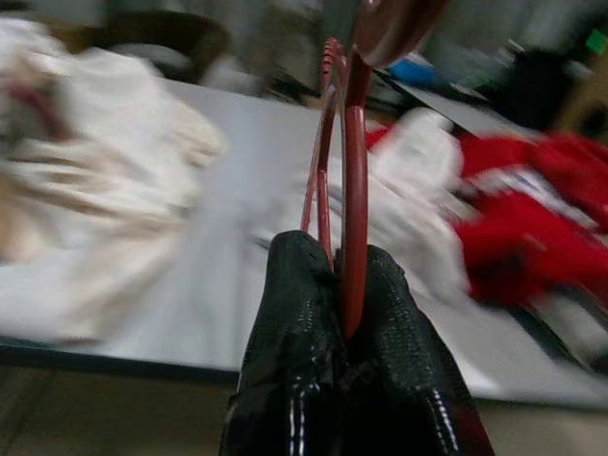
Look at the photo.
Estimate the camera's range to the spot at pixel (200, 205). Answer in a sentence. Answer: I'd estimate 38.8 cm.
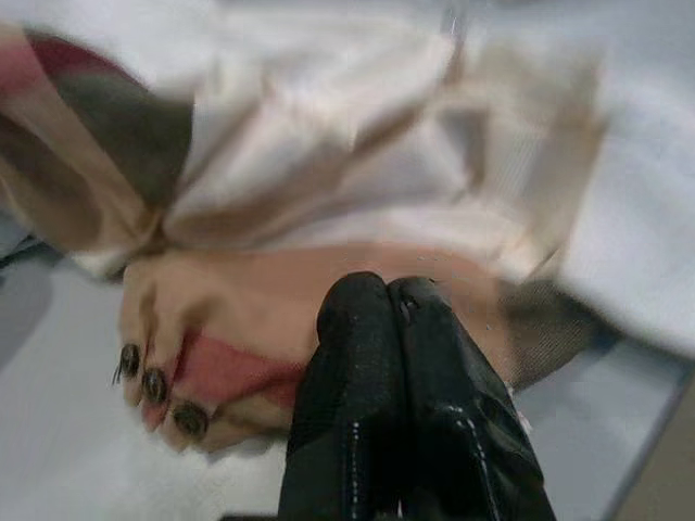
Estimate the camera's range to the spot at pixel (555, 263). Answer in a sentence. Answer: I'd estimate 11.9 cm.
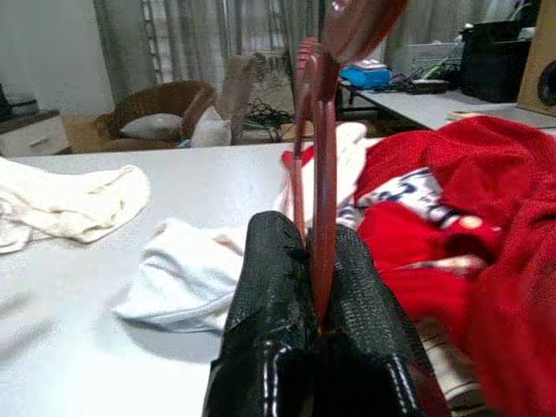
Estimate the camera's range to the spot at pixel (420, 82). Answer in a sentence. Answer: I'd estimate 130.5 cm.
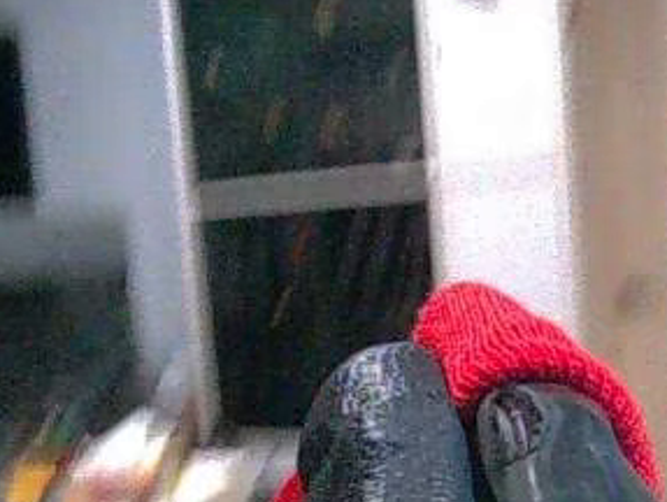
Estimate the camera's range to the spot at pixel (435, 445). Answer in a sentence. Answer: I'd estimate 7.2 cm.
